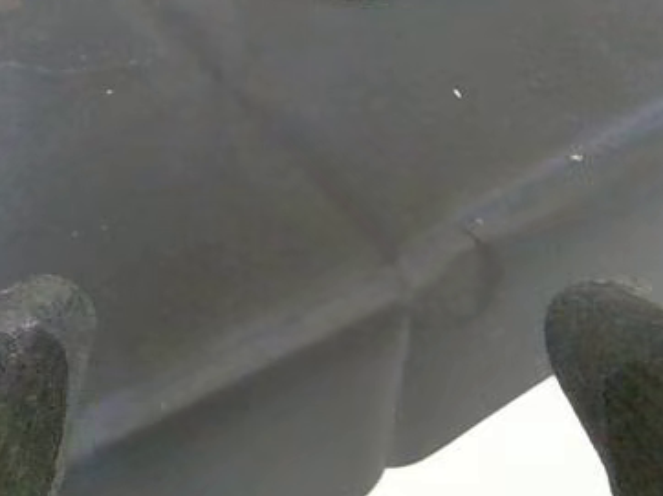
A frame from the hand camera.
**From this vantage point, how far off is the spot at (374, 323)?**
18.1 centimeters

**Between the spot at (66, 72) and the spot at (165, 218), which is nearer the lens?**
the spot at (165, 218)

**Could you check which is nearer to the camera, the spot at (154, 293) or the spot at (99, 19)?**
the spot at (154, 293)

